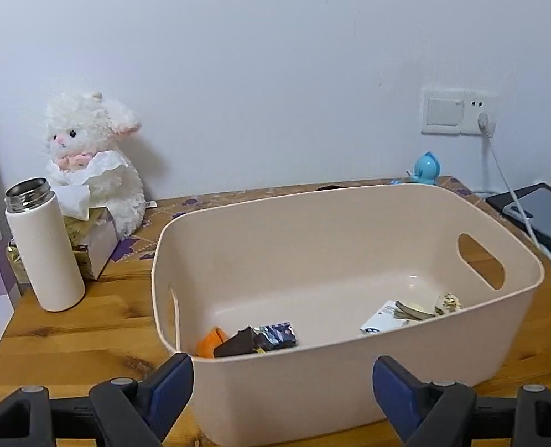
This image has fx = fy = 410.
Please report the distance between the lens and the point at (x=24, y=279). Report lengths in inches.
19.1 inches or so.
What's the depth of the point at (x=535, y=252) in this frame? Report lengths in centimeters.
The camera is 50.3 centimeters from the point at (x=535, y=252).
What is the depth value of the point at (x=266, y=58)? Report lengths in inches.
Maybe 24.6 inches.
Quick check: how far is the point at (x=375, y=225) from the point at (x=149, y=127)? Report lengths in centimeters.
Straight line: 41.3 centimeters.
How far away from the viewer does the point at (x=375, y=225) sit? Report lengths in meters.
The depth is 0.428 meters.
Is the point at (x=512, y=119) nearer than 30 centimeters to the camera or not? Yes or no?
no
